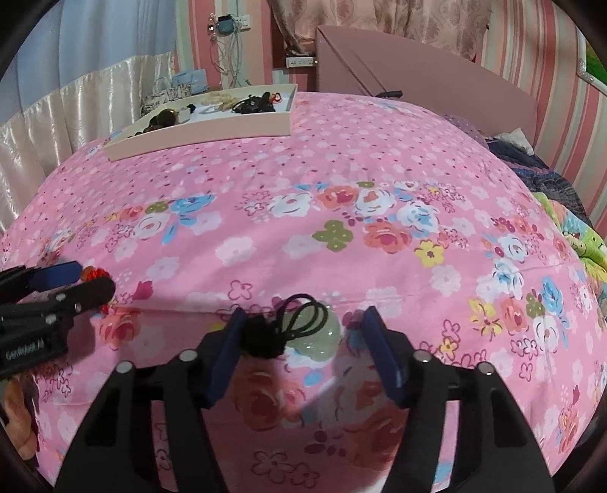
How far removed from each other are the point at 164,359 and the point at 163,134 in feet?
1.015

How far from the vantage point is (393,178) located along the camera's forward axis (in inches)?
8.33

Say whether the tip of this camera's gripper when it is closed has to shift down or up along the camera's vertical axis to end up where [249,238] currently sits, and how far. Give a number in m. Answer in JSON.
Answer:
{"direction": "up", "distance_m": 0.044}

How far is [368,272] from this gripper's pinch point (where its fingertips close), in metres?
0.045

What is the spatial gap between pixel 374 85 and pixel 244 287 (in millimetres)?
1305

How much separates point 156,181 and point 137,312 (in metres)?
0.168

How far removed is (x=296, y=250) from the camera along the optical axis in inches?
5.96

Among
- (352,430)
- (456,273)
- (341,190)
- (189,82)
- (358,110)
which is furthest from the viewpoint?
(189,82)

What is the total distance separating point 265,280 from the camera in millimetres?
137

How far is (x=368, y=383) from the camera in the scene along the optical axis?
9.8 cm

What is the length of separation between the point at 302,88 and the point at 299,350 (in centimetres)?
138.0

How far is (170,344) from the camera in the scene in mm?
107

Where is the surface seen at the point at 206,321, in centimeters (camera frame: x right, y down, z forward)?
(-5.4, 4.1, 11.8)

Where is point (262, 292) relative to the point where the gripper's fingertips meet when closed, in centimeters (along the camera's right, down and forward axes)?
(-2.5, -1.2, 0.2)

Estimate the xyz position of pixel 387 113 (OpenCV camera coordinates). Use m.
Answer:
(0.148, -0.241, 0.346)

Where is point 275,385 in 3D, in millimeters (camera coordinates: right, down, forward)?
(-14, 66, 99)

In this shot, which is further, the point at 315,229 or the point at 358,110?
the point at 358,110

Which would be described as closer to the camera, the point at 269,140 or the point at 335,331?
the point at 335,331

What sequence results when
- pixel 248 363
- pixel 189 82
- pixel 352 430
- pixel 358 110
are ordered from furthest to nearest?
pixel 189 82
pixel 358 110
pixel 248 363
pixel 352 430

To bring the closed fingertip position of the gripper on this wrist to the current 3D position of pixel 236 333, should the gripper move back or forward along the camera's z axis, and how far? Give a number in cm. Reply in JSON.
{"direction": "back", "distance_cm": 3.5}

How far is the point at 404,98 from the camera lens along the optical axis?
1.030 meters

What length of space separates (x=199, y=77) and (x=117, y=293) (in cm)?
131.8

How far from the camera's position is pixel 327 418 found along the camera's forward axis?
8.8cm

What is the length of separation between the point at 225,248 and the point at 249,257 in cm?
2.0

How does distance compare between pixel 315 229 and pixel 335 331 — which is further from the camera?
pixel 315 229

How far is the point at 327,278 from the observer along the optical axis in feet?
0.449

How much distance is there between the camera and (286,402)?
94mm
